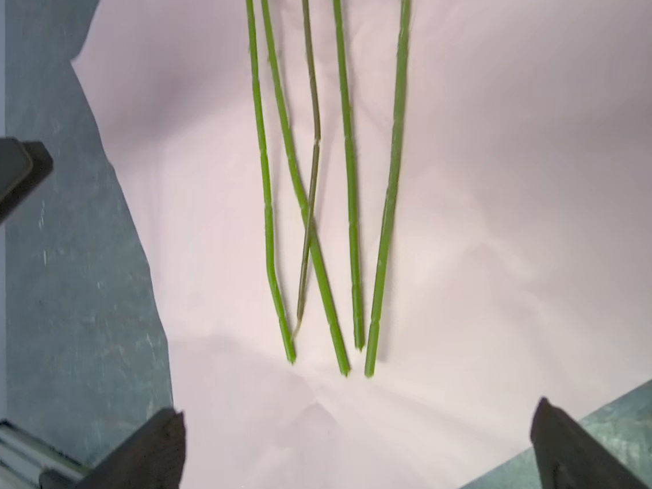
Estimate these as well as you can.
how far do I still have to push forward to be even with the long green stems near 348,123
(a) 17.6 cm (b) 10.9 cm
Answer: a
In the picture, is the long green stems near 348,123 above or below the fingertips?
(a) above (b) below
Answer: a
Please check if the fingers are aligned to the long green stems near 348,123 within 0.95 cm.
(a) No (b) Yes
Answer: a
